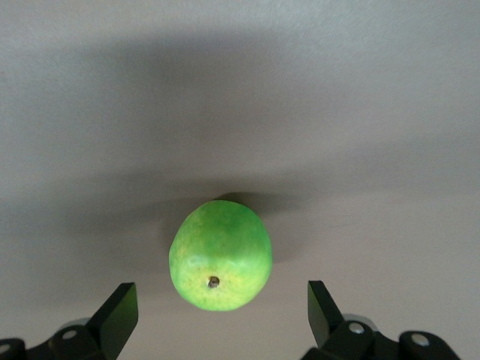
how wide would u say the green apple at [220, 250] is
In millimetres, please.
approx. 76 millimetres

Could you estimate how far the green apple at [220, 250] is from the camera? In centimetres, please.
approx. 20.0 centimetres

